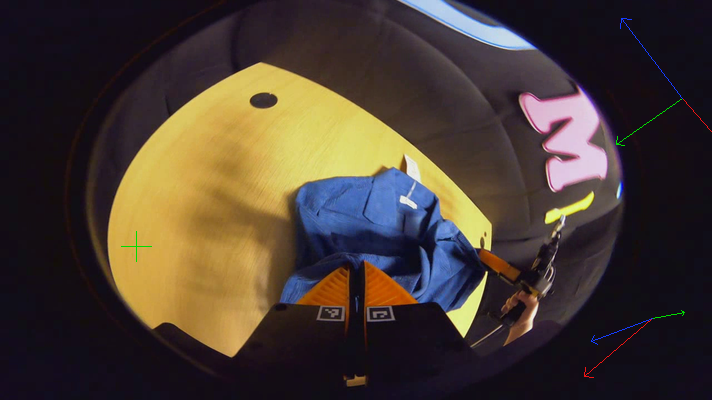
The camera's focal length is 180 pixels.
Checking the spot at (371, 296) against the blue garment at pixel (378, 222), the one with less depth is the spot at (371, 296).
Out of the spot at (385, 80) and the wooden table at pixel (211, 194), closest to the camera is the wooden table at pixel (211, 194).
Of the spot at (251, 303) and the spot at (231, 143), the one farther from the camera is the spot at (231, 143).
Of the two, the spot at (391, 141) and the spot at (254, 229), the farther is the spot at (391, 141).
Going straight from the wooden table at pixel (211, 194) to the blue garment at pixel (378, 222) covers 11 in.
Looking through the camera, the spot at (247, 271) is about 8 in away.
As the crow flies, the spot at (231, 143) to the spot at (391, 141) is 14 in.
